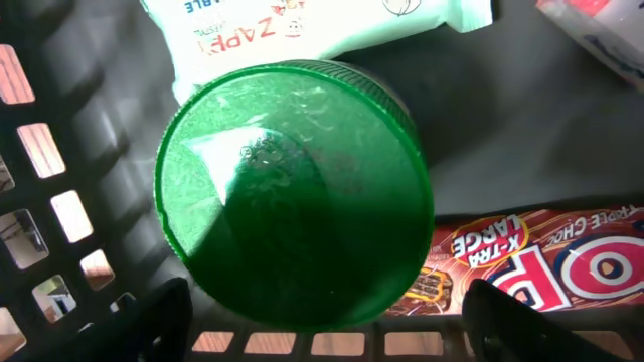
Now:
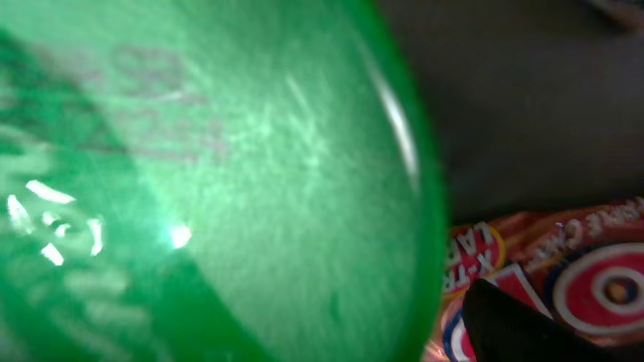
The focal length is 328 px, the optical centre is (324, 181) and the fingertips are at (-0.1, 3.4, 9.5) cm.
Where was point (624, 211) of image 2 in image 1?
[619, 214]
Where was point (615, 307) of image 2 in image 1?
[605, 279]
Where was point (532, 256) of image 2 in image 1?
[549, 241]
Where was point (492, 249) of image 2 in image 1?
[520, 234]
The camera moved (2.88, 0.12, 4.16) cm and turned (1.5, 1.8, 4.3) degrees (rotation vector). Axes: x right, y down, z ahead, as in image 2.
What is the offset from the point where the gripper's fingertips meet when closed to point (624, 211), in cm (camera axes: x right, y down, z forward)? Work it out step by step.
In image 1: (619, 214)
Lens distortion: small
Corrected for the turn = (619, 214) rotated by (-1.5, -1.8, -4.3) degrees = (603, 200)
Shift in x = 603 − 624 = -21 px
Pixels from centre = 603 − 324 = 279 px
Depth = (focal length × move right − pixels from centre × move ahead) / shift = (328 × 2.88 − 279 × 4.16) / (-21) = (944.64 − 1160.64) / (-21) = -216 / (-21) = 10.3 cm
Right of the camera ≈ 9.6 cm
Down from the camera ≈ 1.0 cm
From the fingertips = (right, down, depth) − fingertips = (9.6, 1.0, 10.3) − (-0.1, 3.4, 9.5) = (9.7, -2.4, 0.8) cm
Would closing now pinch that exact spot? no
